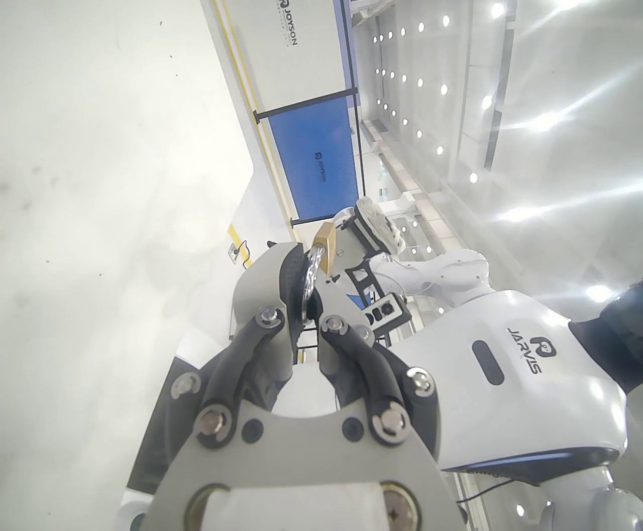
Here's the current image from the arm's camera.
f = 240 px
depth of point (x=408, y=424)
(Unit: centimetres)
about 5.9 centimetres
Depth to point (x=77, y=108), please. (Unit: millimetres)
about 193 millimetres
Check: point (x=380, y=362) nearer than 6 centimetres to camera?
no
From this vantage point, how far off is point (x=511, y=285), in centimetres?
about 414.8 centimetres
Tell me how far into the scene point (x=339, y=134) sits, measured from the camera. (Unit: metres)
about 2.629 metres
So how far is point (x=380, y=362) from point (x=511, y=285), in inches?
about 212.5 inches
